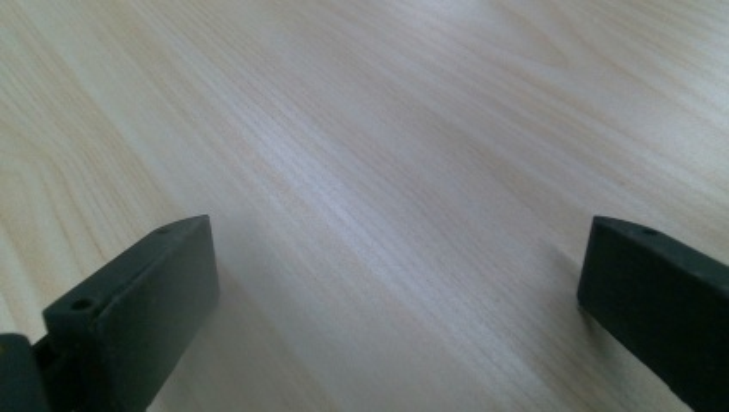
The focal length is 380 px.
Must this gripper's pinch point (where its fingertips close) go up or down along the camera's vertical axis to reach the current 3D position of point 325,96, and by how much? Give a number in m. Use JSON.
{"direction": "up", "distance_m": 0.043}

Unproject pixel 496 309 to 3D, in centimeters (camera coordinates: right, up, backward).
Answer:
(3.2, -2.5, -9.1)

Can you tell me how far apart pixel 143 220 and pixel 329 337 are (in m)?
0.059

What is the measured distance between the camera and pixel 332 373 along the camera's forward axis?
3.22 inches

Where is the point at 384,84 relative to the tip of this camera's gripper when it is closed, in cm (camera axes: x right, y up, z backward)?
(-0.2, 4.8, -1.7)

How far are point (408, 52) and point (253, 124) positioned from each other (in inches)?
2.48

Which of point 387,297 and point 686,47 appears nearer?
point 387,297

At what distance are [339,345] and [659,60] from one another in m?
0.152

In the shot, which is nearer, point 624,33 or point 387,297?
point 387,297

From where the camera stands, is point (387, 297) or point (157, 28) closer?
point (387, 297)

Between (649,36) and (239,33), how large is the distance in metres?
0.157

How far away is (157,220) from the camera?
0.325ft

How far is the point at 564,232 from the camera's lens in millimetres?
104

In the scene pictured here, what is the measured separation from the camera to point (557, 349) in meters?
0.087

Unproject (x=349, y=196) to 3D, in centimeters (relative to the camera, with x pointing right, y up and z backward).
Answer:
(-0.4, 0.3, -10.6)

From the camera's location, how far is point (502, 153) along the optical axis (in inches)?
4.56

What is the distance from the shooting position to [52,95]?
119 millimetres

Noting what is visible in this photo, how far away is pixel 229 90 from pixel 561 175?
0.362ft

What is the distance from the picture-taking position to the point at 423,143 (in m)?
0.117

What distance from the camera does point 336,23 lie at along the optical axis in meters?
0.146

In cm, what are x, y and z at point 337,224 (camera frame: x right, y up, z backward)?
(-0.7, -0.5, -10.1)

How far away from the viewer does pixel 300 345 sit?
8.5 cm

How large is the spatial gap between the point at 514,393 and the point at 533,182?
0.194 feet

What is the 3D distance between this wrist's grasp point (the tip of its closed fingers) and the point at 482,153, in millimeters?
36

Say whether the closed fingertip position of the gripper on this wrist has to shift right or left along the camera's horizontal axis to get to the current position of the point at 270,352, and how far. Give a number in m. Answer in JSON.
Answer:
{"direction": "left", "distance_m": 0.030}
